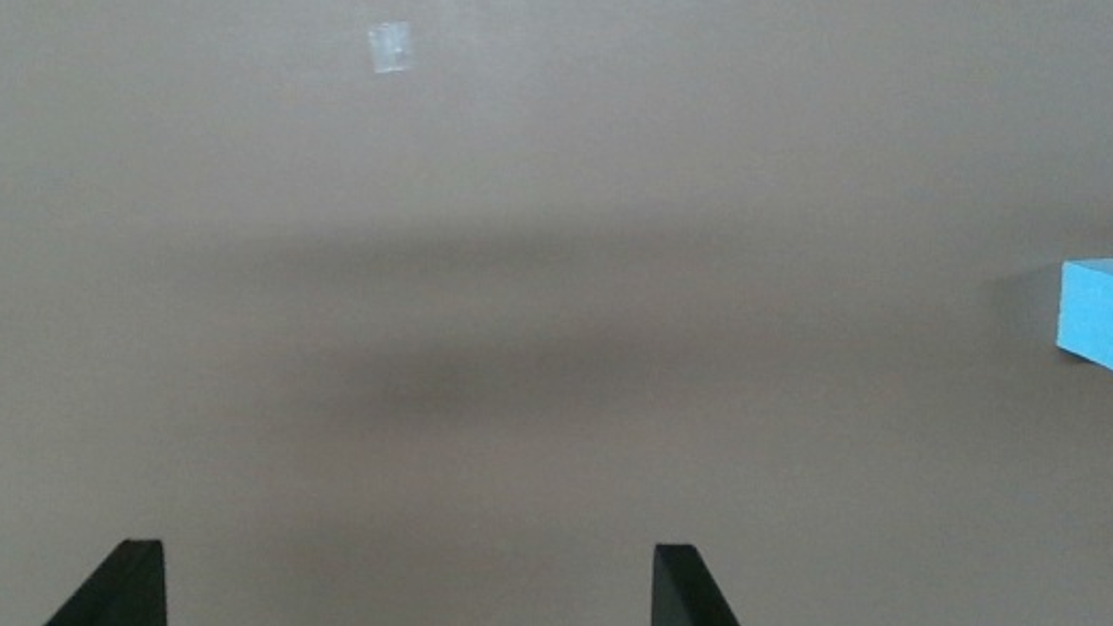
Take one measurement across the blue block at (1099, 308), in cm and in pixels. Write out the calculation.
Real size ≈ 6.5 cm
Endpoints: (1099, 259), (1099, 362)
Size in pixels = 362 - 259 = 103 px
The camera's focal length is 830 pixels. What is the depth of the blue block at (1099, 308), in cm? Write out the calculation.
Depth = focal length * real size / size in pixels = 830 * 6.5 / 103 = 52.4 cm
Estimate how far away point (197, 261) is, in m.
0.545
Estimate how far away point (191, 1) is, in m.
0.512
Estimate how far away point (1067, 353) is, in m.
0.549
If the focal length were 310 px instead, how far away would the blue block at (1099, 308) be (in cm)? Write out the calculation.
Depth = focal length * real size / size in pixels = 310 * 6.5 / 103 = 19.6 cm
